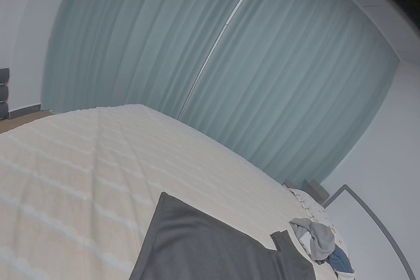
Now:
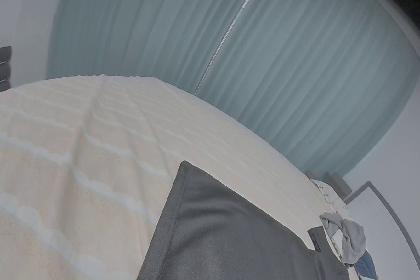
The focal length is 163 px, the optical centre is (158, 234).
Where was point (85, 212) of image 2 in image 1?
[104, 229]
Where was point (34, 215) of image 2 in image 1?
[74, 231]
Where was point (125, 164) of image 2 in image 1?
[124, 197]
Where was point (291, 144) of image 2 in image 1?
[270, 155]
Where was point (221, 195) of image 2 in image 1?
[189, 214]
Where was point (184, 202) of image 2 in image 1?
[162, 220]
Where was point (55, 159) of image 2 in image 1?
[79, 195]
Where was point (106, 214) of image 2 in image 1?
[116, 230]
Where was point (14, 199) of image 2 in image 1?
[59, 221]
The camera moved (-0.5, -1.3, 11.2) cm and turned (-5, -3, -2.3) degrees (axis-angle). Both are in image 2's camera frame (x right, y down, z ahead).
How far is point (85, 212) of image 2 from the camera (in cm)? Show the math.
Same point in image 1: (104, 229)
Lens distortion: small
Without the rotation = (104, 229) rotated by (5, 3, 2.3) degrees = (114, 213)
Shift in x = 114 - 85 = 29 px
Pixels from centre = 114 - 158 = -44 px
Depth = (focal length * move right - pixels from centre * move ahead) / shift = (163 * (-0.5) - (-44) * 11.2) / 29 = (-81.5 - (-492.8)) / 29 = 411.3 / 29 = 14.2 cm
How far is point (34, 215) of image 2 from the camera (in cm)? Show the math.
Same point in image 1: (74, 231)
Lens distortion: too large to triangulate
Depth by eye: about 11.9 cm
